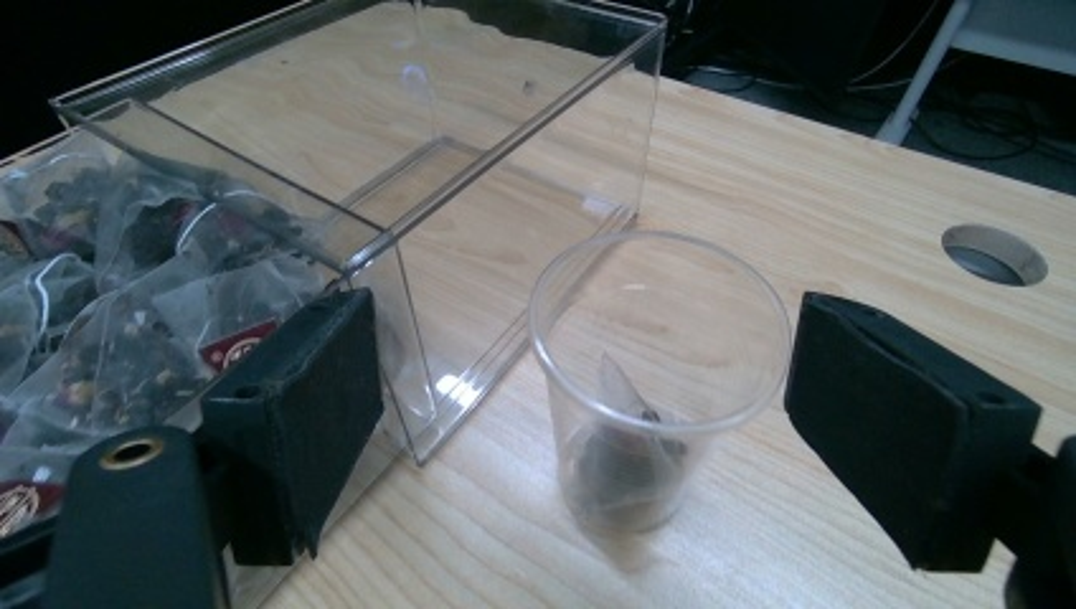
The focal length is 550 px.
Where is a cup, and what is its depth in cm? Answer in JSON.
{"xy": [656, 315], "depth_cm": 18.3}
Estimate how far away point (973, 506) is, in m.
0.067
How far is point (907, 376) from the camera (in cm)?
7.2
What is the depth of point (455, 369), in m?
0.208
